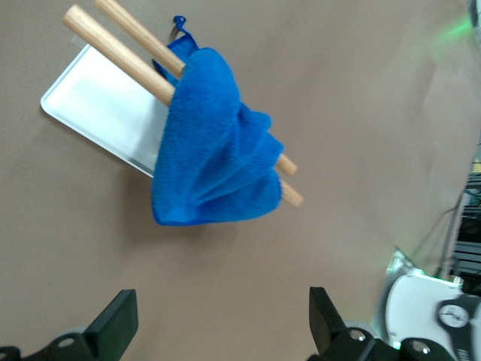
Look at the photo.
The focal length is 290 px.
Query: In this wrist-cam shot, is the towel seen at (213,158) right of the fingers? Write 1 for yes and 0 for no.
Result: 0
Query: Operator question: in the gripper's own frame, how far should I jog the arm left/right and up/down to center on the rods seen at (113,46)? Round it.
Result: left by 8 cm / up by 15 cm
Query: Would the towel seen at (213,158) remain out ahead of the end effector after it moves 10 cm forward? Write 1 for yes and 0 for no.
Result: 0
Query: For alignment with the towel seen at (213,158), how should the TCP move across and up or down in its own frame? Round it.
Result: left by 1 cm / up by 8 cm
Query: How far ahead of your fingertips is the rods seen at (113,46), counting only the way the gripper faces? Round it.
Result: 4 cm
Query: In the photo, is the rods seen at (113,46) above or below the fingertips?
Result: above
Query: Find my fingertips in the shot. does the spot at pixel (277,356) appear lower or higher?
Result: lower
